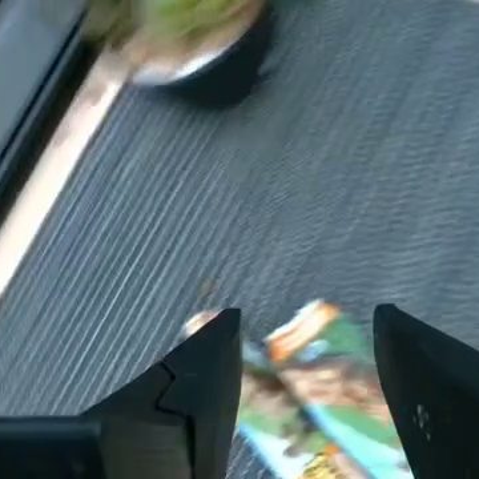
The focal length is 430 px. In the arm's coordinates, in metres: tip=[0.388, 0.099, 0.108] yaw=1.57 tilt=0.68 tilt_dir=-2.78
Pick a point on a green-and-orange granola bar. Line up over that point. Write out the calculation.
Green-and-orange granola bar: pixel (305, 379)
Where the gripper would land: (345, 341)
Error right in the image ~ -0.018 m
Error up in the image ~ -0.017 m
Image right, in the arm's axes = (cos(yaw), sin(yaw)) = (cos(1.57), sin(1.57)) = (0.001, 1.000)
Image up, in the arm's axes = (-sin(yaw), cos(yaw)) = (-1.000, 0.001)
Move = error right * image right + error up * image up = -0.018 * (0.001, 1.000) + (-0.017) * (-1.000, 0.001) = (0.017, -0.018) m
Goal = tip + move = (0.388, 0.099) + (0.017, -0.018) = (0.405, 0.081) m
Length of the move = sqrt(0.017**2 + (-0.018)**2) = 0.025 m
Already lined up (within 0.02 m)? 0.025 >= 0.02, so no
